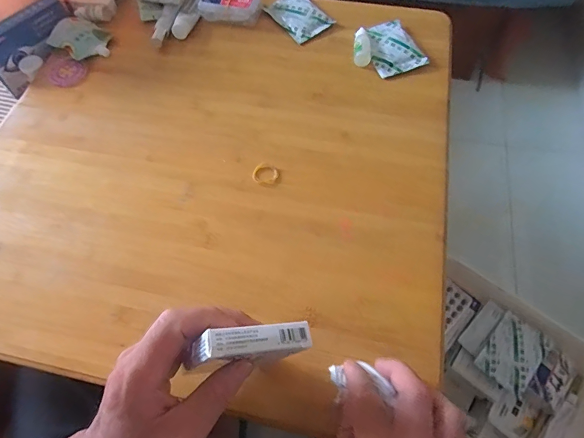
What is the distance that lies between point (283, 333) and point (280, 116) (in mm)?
306

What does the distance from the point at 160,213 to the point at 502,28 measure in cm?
133.5

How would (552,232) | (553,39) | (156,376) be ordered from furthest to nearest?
(553,39) > (552,232) > (156,376)

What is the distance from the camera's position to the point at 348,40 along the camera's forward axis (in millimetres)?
540

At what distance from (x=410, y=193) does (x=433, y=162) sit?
0.06 meters

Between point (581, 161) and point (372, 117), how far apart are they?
37.49 inches

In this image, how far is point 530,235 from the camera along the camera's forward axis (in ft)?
3.80

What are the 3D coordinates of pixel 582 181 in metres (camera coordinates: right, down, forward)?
(0.818, -0.104, 1.067)

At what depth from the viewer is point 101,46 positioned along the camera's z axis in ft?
1.77

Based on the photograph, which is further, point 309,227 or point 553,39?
point 553,39

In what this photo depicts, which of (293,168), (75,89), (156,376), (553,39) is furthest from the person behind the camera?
(553,39)

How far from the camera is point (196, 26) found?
556 millimetres

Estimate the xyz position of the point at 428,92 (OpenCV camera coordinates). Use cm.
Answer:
(17.9, -16.6, 49.3)

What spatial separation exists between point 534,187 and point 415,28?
857mm

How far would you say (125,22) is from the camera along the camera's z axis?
0.57m

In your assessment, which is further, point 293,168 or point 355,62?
point 355,62

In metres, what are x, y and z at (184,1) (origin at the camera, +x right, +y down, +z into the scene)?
(-0.166, -0.336, 0.575)

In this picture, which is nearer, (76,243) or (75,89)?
(76,243)

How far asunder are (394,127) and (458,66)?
3.088 feet

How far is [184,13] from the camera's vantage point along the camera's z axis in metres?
0.56

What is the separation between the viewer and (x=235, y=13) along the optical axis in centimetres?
54.5

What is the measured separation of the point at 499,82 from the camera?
124.5 centimetres

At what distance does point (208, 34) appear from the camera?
1.805 feet
